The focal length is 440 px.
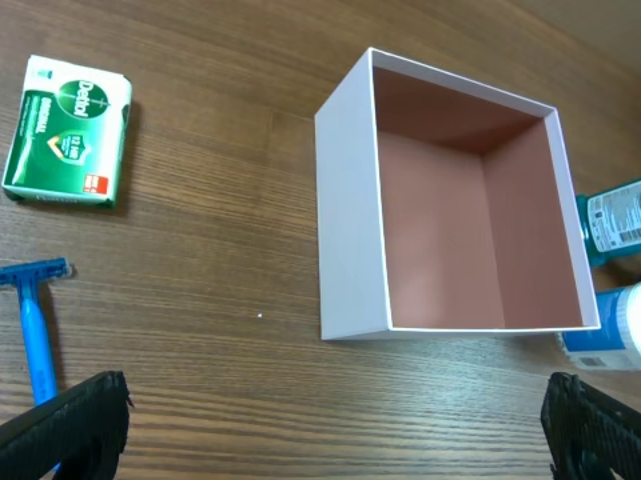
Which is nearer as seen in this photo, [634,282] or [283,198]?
[283,198]

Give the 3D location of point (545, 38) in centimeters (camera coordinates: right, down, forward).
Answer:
(30.2, -27.1, 56.5)

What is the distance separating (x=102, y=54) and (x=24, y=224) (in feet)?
0.438

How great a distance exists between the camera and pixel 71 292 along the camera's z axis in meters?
0.263

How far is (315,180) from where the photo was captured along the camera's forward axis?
13.96 inches

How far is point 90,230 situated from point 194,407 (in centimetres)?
12.9

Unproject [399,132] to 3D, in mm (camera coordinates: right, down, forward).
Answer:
(74, -99, 398)

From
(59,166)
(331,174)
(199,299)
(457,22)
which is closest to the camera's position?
(59,166)

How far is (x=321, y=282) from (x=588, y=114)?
467 millimetres

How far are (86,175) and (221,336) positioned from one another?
129mm

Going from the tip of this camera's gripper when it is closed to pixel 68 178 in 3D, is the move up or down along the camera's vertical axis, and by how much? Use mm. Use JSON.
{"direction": "up", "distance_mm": 70}

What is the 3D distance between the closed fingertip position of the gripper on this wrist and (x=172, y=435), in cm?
21.0

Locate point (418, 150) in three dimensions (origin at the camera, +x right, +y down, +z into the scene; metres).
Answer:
(0.094, -0.086, 0.409)

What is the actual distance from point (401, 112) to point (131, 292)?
25.1 centimetres

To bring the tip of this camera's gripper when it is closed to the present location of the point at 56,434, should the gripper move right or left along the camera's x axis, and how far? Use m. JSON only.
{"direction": "left", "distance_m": 0.047}

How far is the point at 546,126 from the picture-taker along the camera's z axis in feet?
1.204

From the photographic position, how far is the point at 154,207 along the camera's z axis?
0.973ft

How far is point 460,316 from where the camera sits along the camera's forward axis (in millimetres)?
377

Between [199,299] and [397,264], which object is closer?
[199,299]

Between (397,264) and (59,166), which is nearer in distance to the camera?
(59,166)

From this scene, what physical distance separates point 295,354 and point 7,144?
227 mm

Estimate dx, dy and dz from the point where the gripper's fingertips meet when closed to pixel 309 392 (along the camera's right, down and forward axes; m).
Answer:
(-0.010, 0.074, 0.210)

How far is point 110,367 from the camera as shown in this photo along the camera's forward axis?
0.261m

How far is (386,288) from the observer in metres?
0.245

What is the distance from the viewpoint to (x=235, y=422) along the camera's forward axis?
0.920 feet

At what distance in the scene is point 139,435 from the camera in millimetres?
257

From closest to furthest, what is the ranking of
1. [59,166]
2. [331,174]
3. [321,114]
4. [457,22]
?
[59,166] → [331,174] → [321,114] → [457,22]
